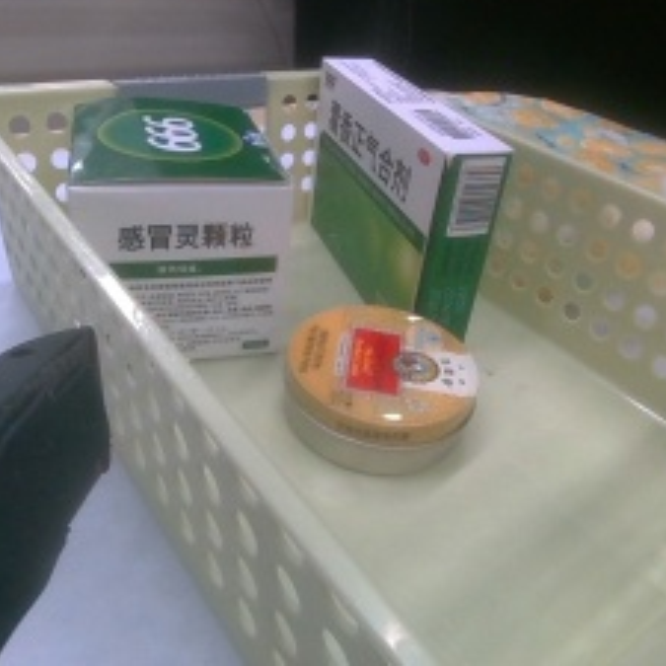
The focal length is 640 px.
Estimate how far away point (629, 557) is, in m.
0.20
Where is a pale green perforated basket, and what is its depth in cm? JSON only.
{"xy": [555, 552], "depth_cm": 20.1}
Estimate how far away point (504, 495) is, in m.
0.22
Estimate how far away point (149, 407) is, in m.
0.16
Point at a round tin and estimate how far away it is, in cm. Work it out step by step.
Location: (380, 368)
Edge pixels: (288, 389), (475, 389)
Apparent size = 475 − 288 = 187 px
True size ≈ 6.5 cm
Distance from the camera = focal length × true size / apparent size = 640 × 6.5 / 187 = 22.2 cm
